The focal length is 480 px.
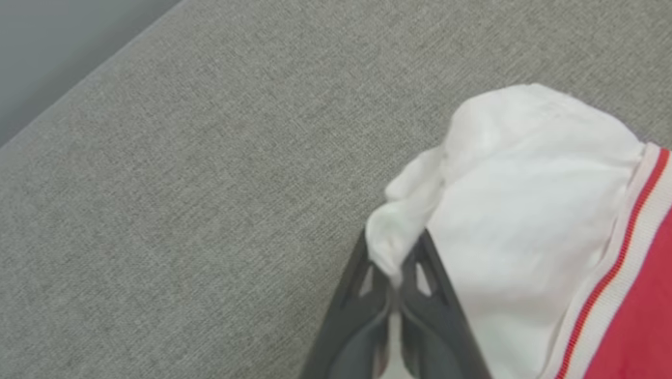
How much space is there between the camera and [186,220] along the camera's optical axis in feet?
0.648

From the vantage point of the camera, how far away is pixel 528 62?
0.193 meters

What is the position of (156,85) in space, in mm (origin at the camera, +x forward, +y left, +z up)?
(226, 82, 48)

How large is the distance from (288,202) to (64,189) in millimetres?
104

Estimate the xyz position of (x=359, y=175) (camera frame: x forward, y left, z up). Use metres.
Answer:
(0.190, -0.010, 0.006)

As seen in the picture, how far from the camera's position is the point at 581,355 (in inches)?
5.83

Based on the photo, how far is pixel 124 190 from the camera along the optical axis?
20.9 cm

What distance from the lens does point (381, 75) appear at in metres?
0.203

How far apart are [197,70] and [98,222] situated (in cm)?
8.0

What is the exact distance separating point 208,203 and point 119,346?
65 mm

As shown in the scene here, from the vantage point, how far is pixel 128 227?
7.96 inches

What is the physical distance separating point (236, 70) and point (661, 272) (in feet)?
0.631

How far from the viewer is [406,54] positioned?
0.669 feet

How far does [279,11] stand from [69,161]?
4.66 inches

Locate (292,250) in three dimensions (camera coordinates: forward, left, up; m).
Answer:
(0.185, 0.017, -0.024)

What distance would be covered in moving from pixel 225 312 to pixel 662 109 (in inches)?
7.50

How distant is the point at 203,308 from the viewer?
0.605 feet

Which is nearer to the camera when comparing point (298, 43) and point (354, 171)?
point (354, 171)

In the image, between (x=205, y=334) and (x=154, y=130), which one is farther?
(x=154, y=130)

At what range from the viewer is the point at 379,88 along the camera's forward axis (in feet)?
0.658
